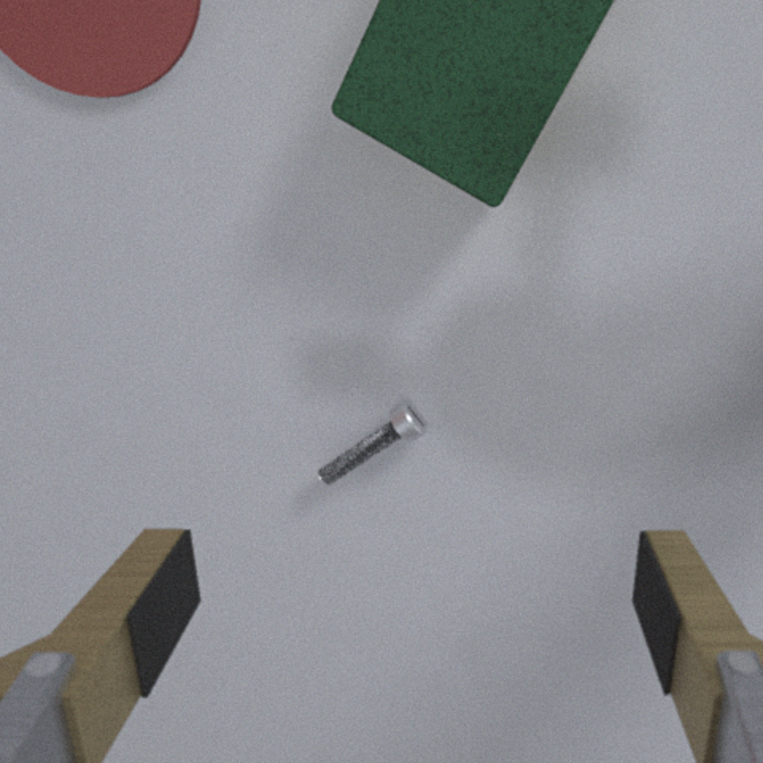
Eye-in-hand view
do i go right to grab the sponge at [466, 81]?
Yes
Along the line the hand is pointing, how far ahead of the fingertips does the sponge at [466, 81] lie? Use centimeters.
15
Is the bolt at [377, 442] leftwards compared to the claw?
Yes
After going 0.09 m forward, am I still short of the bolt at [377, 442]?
Yes
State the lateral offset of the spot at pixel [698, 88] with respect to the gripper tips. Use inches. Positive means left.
-4
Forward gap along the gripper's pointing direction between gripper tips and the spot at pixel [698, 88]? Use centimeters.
18
